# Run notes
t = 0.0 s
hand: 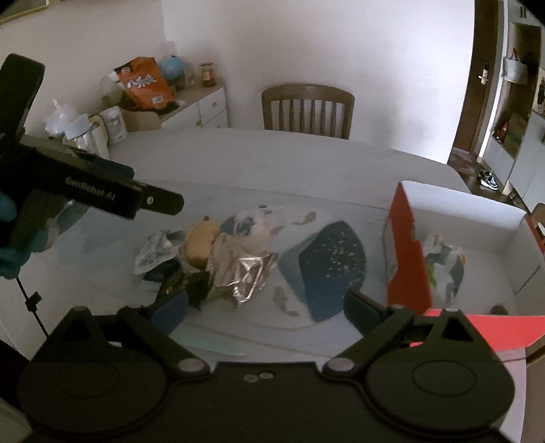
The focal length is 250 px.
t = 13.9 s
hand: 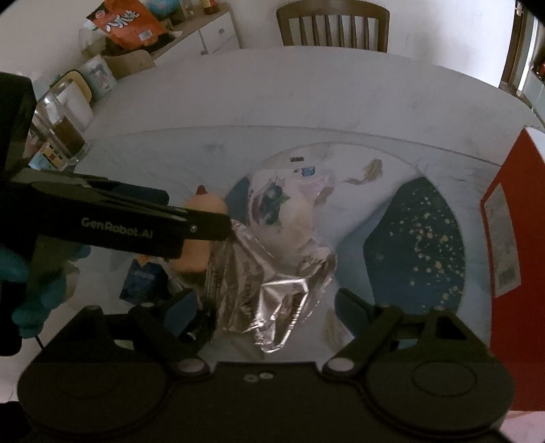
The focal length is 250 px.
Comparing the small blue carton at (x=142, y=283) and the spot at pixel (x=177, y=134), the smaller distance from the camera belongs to the small blue carton at (x=142, y=283).
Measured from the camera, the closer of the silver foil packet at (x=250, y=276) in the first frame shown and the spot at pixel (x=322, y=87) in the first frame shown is the silver foil packet at (x=250, y=276) in the first frame shown.
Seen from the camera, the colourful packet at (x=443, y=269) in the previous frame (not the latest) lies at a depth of 27.7 centimeters.
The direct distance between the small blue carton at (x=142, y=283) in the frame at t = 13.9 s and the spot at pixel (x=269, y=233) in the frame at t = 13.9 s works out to 13.0 centimeters.
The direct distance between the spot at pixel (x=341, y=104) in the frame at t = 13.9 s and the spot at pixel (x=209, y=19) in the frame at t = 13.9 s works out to 89.4 centimeters.
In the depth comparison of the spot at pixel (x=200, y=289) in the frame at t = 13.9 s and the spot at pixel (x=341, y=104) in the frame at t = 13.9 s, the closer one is the spot at pixel (x=200, y=289) in the frame at t = 13.9 s.
